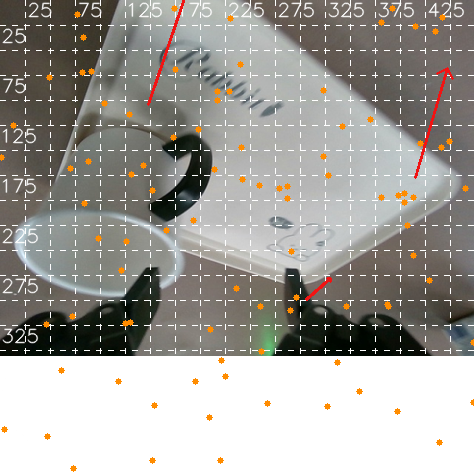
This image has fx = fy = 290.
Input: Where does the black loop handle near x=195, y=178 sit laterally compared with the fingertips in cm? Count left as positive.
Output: +1.4
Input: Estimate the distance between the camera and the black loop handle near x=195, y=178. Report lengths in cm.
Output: 15.6
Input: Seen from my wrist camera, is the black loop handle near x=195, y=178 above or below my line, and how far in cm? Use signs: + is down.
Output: -6.4
